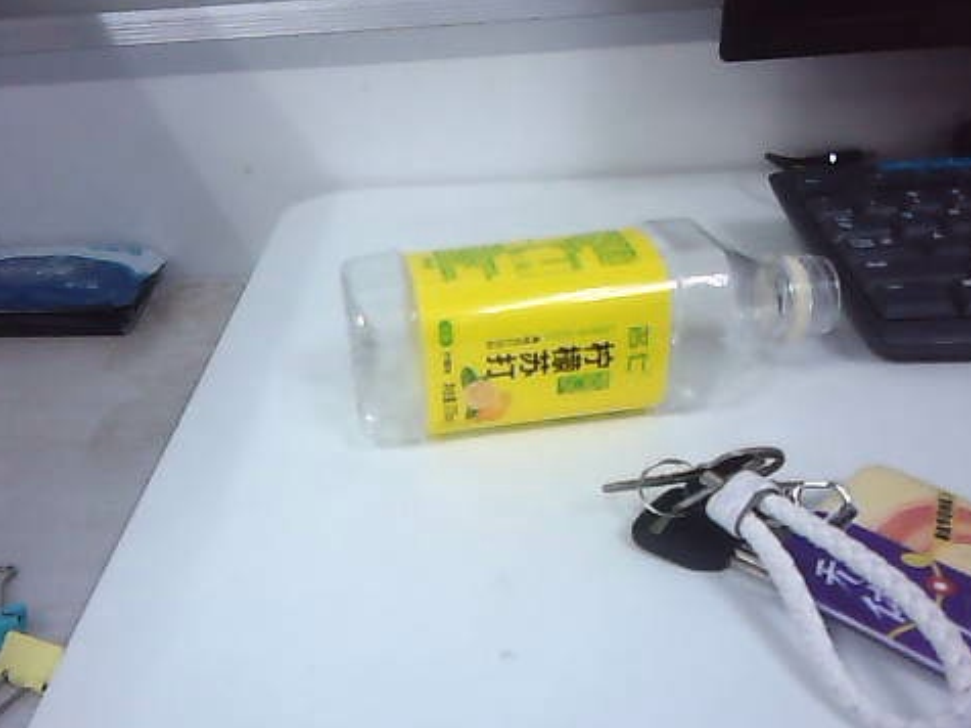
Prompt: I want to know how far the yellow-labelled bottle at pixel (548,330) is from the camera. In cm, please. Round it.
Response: Approximately 30 centimetres.

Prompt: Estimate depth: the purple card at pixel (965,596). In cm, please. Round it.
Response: Maybe 24 centimetres.

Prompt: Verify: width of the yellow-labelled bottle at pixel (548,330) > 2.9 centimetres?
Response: Yes.

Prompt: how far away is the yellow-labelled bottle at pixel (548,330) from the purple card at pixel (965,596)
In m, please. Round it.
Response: approx 0.14 metres

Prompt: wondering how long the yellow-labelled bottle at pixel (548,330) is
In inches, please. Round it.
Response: Probably 7 inches.

